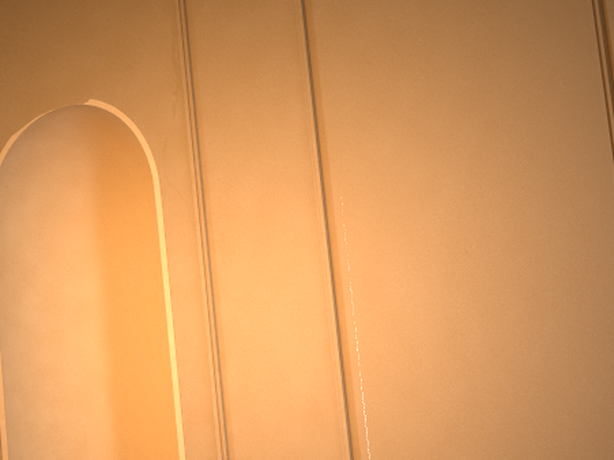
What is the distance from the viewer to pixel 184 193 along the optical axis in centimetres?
560

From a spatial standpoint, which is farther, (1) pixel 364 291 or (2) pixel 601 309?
(1) pixel 364 291

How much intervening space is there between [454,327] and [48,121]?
2.51 metres

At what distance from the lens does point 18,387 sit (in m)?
5.88

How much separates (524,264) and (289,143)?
4.59 ft

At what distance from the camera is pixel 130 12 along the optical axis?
587 cm

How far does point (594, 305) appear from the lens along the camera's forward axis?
3989mm

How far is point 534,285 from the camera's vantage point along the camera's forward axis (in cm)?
425

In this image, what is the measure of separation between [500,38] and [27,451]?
10.1 feet

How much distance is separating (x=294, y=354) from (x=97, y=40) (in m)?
1.90

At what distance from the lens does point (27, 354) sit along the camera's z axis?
5.98 metres

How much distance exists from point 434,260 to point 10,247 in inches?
94.6

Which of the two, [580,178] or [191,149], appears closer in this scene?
[580,178]

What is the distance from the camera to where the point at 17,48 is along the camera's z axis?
606 centimetres

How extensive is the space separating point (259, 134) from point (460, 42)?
1140 millimetres

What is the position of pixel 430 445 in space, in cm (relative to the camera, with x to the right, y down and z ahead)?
(48, 83, 464)

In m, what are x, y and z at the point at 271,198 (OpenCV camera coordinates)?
(-0.16, -0.14, 5.33)

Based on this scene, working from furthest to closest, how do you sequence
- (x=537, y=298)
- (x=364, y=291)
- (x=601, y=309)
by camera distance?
(x=364, y=291)
(x=537, y=298)
(x=601, y=309)

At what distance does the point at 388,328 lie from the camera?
4.85 m

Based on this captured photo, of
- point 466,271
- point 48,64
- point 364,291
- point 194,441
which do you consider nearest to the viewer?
point 466,271

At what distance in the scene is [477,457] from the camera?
14.6 feet

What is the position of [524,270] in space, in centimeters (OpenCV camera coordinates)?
(76, 14, 430)

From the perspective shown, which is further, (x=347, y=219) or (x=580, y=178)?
(x=347, y=219)
